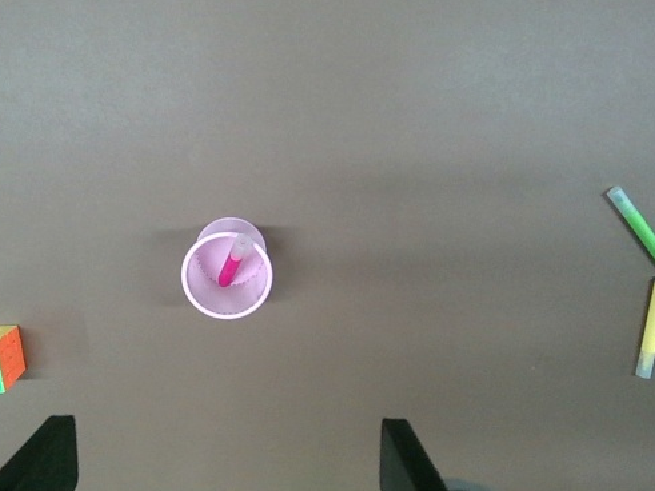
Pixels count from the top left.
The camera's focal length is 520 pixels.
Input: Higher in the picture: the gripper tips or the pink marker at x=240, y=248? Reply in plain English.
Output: The pink marker at x=240, y=248 is higher in the picture.
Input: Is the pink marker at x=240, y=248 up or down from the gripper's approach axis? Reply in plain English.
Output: To aim directly at the pink marker at x=240, y=248, the end effector must shift, in its own frame, up.
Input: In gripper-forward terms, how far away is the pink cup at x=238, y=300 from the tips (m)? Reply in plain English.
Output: Measured along the approach axis, the fingertips are short of the pink cup at x=238, y=300 by 0.395 m.
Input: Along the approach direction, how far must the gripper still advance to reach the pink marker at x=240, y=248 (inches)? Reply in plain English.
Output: Measured along the approach axis, the fingertips are short of the pink marker at x=240, y=248 by 13.4 in.
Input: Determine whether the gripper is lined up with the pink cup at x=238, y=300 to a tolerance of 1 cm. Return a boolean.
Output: False
